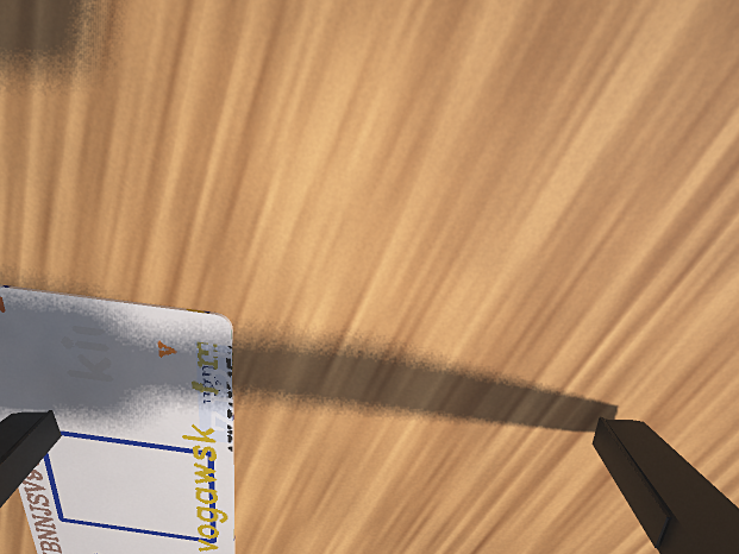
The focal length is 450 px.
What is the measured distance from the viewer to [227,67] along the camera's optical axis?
6.7 centimetres

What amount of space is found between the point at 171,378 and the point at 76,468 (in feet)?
0.13

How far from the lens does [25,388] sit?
0.09 metres

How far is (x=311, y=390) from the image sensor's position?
0.301ft

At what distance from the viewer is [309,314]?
0.08m

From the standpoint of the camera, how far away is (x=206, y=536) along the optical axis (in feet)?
0.36

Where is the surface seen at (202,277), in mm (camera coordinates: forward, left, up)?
(82, 31, 0)

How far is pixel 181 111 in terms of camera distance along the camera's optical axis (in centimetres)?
7.0

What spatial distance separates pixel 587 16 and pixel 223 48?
0.171 feet

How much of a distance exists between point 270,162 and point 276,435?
5.9 cm

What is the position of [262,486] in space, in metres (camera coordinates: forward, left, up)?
(0.104, 0.026, -0.049)

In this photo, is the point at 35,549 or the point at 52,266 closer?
the point at 52,266

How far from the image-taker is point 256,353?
0.09 metres

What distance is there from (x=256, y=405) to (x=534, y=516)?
68 millimetres

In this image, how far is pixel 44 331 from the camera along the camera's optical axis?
0.09 m

